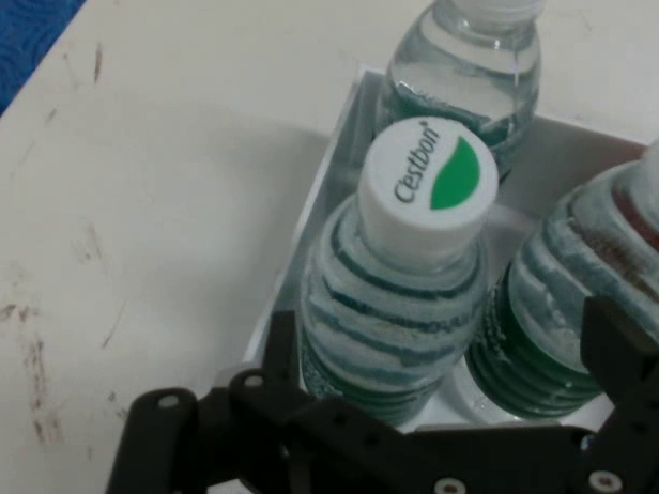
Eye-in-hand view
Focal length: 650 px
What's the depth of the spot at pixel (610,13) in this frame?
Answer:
Close to 455 millimetres.
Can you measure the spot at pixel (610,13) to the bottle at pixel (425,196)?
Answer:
I'd say 387 millimetres.
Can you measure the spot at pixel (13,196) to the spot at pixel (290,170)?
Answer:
Approximately 151 millimetres.
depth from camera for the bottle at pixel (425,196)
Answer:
Close to 145 millimetres.
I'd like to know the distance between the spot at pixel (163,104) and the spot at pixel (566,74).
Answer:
I'd say 259 millimetres.
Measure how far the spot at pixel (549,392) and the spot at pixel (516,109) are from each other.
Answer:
Roughly 105 millimetres in a straight line.
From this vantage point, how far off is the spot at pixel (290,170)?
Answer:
That's 374 millimetres.
